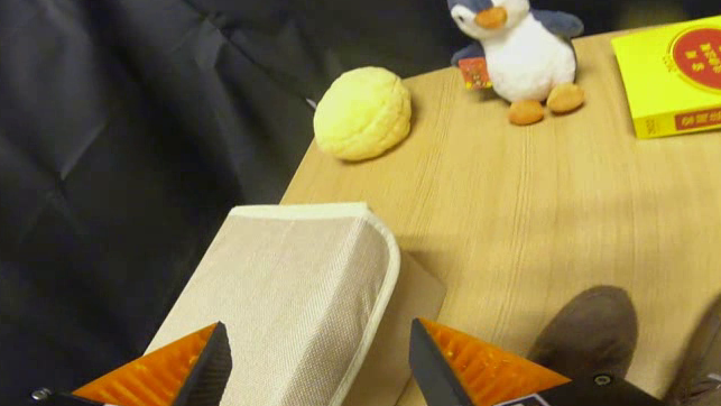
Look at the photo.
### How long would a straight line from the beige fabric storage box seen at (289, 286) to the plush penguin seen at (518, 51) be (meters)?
Roughly 0.406 m

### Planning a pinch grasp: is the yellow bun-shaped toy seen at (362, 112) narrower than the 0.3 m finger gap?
Yes

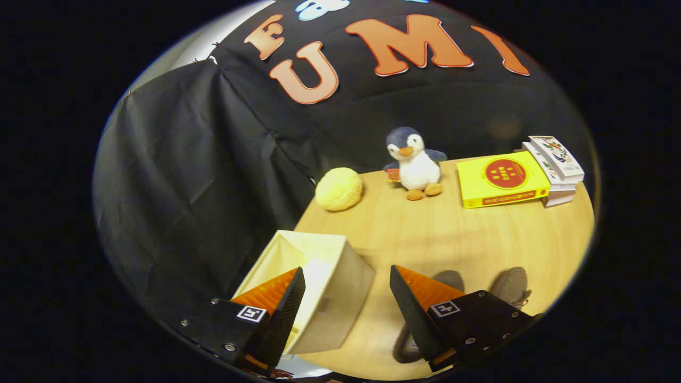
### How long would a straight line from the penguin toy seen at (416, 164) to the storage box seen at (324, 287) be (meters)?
Roughly 0.406 m

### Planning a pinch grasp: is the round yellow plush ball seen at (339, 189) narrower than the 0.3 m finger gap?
Yes

